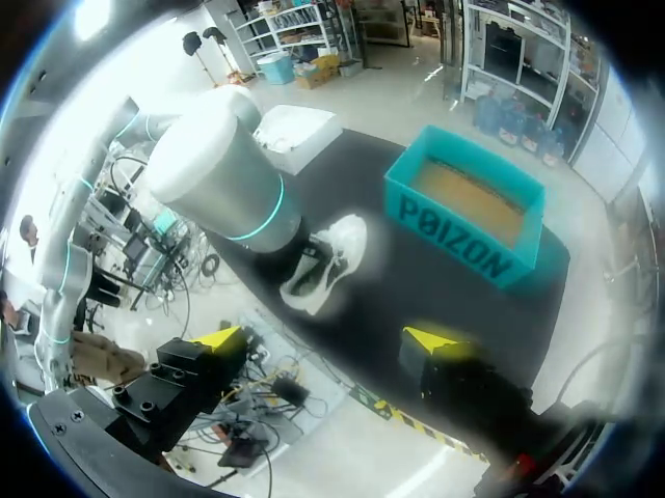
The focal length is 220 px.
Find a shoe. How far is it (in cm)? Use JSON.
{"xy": [330, 260], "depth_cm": 47.9}
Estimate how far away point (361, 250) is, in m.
0.545
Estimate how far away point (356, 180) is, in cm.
68.0
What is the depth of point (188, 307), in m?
1.515
